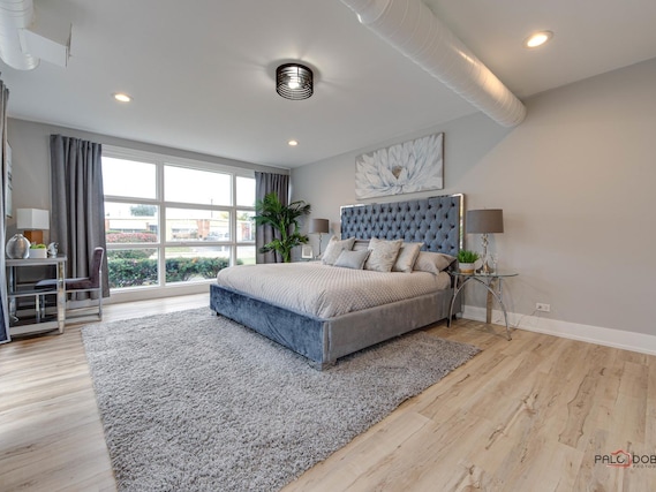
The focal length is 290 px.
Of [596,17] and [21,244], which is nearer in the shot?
[596,17]

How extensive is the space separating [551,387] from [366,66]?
289 cm

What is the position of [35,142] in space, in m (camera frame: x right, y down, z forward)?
(-3.90, -1.39, 4.02)

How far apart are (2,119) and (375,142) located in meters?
4.31

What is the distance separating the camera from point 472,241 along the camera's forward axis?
358cm

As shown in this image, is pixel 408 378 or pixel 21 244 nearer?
pixel 408 378

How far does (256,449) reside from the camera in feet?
4.59

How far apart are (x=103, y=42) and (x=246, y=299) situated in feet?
7.98

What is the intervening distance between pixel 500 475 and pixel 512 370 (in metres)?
1.17

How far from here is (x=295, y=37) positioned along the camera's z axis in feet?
7.32

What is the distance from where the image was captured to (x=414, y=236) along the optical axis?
4.08 meters

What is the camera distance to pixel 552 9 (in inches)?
74.8

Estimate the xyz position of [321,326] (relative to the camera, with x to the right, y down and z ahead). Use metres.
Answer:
(-0.05, 0.60, 2.18)

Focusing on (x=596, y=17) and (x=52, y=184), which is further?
(x=52, y=184)

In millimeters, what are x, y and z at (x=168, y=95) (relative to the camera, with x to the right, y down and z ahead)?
(-1699, -1624, 3183)

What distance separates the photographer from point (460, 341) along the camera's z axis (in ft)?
9.20

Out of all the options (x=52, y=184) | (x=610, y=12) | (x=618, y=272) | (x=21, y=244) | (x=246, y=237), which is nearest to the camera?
(x=610, y=12)

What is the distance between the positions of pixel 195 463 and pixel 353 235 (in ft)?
13.1

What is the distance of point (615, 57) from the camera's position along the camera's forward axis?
2409 millimetres

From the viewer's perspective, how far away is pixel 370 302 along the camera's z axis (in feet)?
8.33

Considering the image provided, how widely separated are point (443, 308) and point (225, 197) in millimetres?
4555

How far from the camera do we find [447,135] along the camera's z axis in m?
3.76

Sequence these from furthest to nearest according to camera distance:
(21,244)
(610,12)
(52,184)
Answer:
(52,184) → (21,244) → (610,12)
